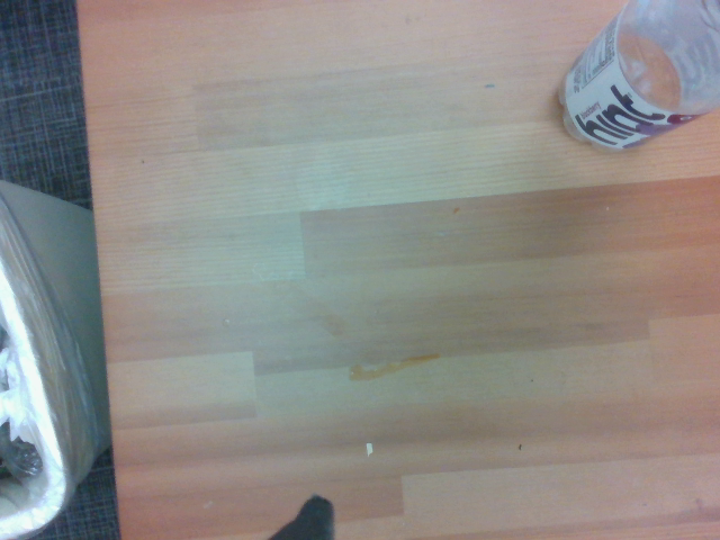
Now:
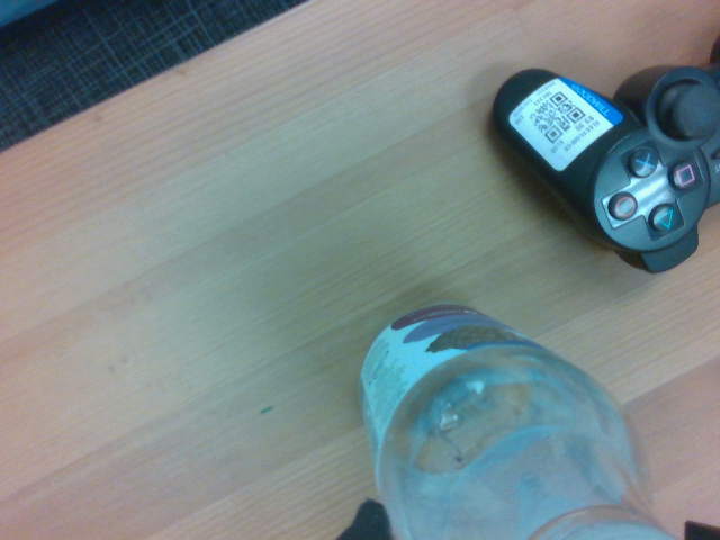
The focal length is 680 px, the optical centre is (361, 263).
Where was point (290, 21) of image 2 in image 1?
out of view
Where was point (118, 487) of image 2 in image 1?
[382, 95]
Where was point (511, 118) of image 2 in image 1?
out of view
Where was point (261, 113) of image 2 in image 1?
out of view
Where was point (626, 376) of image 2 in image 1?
out of view
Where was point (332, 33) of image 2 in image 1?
out of view
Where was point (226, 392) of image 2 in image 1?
[471, 63]
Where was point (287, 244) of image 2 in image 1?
out of view
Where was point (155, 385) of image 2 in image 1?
[430, 41]
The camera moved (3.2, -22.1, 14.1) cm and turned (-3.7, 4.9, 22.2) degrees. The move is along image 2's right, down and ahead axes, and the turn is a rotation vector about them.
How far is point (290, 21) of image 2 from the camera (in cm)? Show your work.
Same point in image 1: out of view, so can't triangulate
Estimated depth ≈ 28.4 cm
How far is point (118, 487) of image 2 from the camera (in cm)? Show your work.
Same point in image 1: (382, 95)
Lens distortion: small
Corrected for the turn = (382, 95) rotated by (3.7, -4.9, -22.2) degrees = (250, 64)
Parallax in y = 64 - 487 = -423 px
Pixels from centre = 64 - 263 = -199 px
Depth = (focal length * move down - pixels from centre * move ahead) / parallax = (680 * (-22.1) - (-199) * 14.1) / (-423) = (-15028 - (-2805.9)) / (-423) = -12222.1 / (-423) = 28.9 cm
